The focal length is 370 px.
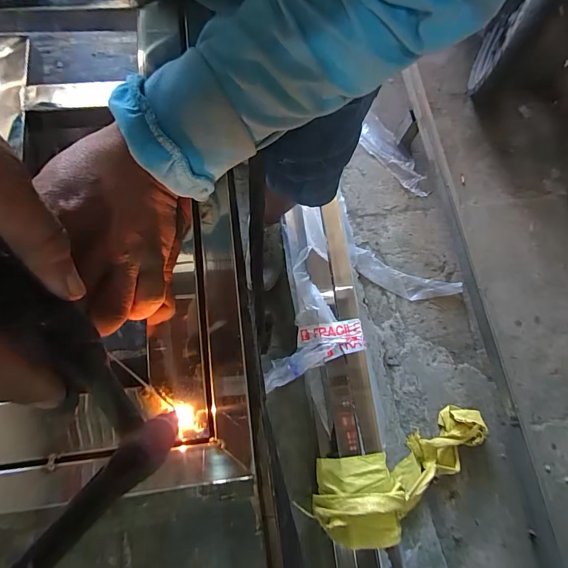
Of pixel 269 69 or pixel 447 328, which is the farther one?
pixel 447 328

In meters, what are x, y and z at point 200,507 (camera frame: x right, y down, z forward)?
(-0.064, 0.170, 0.285)

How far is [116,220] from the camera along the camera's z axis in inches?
9.04

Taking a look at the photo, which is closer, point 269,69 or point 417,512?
point 269,69

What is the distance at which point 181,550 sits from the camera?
0.277 m

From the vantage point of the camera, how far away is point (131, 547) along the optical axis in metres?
0.276

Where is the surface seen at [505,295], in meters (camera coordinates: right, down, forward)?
(0.698, 0.036, 1.174)

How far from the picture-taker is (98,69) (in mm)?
378

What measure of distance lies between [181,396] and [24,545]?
0.161 m

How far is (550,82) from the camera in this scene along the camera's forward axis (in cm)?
135.5

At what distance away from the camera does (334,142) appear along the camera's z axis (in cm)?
55.0

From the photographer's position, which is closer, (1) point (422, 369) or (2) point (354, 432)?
(2) point (354, 432)

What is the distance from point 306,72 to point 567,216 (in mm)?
1330

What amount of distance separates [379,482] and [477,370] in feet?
1.568

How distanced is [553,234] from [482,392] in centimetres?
58.4

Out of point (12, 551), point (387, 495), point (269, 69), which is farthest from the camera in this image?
point (387, 495)

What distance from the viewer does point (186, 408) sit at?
256mm

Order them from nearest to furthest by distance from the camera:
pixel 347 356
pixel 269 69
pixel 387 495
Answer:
1. pixel 269 69
2. pixel 387 495
3. pixel 347 356

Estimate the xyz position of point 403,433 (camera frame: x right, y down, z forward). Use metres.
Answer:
(0.311, 0.390, 0.976)

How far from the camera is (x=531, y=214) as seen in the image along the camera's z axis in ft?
3.973

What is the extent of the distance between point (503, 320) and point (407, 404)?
1.365ft

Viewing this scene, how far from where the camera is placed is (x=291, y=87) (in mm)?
243

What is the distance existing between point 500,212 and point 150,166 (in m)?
1.260
